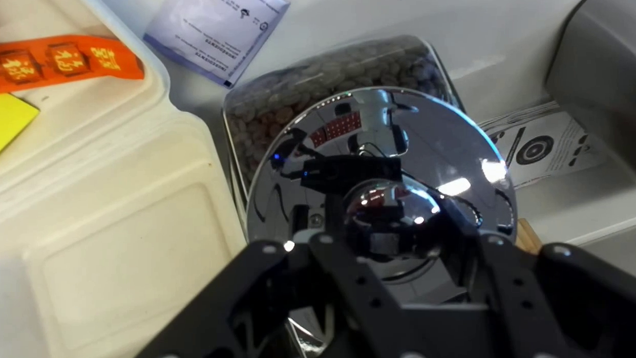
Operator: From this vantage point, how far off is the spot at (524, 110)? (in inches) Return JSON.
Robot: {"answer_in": 15.1}
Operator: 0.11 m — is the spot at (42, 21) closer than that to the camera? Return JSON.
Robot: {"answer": false}
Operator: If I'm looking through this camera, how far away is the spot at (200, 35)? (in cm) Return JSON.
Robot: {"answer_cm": 24.5}
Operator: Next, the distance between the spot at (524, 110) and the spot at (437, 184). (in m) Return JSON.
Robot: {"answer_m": 0.272}
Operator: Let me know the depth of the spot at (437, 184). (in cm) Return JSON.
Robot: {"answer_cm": 17.1}
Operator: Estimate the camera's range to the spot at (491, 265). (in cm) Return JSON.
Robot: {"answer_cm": 10.4}
